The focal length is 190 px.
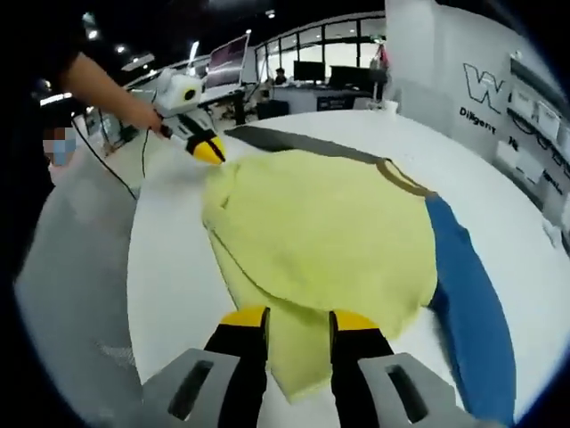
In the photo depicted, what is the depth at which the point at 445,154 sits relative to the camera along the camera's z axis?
0.432m

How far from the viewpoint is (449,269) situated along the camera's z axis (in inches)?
6.19

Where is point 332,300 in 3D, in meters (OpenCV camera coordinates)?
(0.032, 0.067, 0.151)

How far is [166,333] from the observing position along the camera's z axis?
4.84 inches

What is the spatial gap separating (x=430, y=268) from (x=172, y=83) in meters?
0.427

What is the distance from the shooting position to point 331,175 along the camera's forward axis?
0.292 metres

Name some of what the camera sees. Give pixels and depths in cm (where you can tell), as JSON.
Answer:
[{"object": "blue sleeve", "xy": [467, 303]}, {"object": "dark grey sleeve", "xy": [285, 141], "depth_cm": 41.9}, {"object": "brown collar", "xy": [405, 178], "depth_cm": 29.4}, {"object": "cable", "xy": [110, 170]}]

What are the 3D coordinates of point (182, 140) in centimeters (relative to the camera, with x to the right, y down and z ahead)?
(-17.8, -13.0, 23.6)

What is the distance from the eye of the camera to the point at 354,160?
338 millimetres

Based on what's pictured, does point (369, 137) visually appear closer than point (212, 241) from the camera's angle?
No

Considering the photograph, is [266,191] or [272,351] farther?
[266,191]

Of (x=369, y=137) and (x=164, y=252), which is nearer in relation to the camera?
(x=164, y=252)

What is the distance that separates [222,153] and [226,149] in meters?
0.152

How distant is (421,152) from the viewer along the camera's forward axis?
41.4 centimetres

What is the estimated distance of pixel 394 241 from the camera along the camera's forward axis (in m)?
0.193

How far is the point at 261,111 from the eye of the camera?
2.394 m

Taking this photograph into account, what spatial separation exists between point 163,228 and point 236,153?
0.233m

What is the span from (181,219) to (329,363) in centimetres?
24.7
